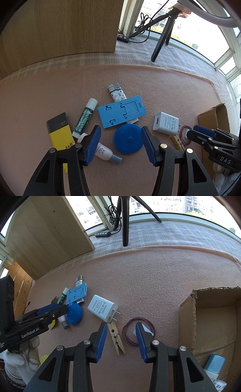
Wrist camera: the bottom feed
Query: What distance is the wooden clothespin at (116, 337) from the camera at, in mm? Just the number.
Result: 145
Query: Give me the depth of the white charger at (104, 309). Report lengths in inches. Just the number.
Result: 6
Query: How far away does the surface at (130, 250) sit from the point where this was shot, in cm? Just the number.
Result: 21
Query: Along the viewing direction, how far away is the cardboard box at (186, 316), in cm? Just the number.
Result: 9
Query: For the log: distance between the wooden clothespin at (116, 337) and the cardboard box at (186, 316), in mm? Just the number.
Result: 111
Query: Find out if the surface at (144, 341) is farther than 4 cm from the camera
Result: yep
